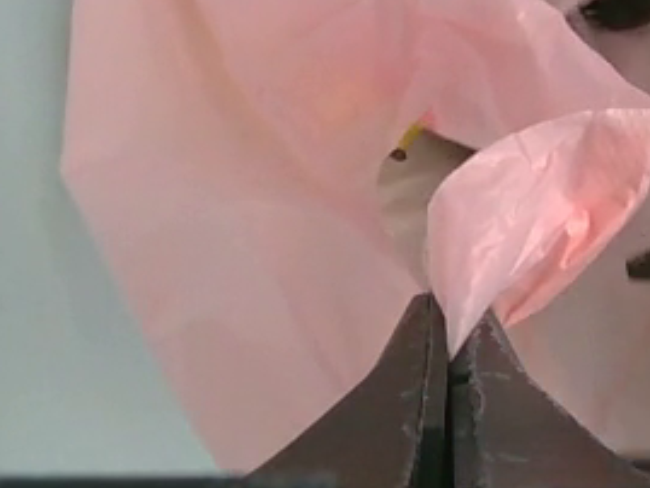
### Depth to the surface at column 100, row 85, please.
Roughly 14.2 inches

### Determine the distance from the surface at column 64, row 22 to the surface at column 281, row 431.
Roughly 7.0 inches

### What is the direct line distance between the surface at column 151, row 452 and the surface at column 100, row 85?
Roughly 5.3 inches

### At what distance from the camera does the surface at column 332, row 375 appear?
Roughly 14.0 inches

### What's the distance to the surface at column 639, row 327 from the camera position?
Roughly 15.3 inches

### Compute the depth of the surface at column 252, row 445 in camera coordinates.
Roughly 13.9 inches

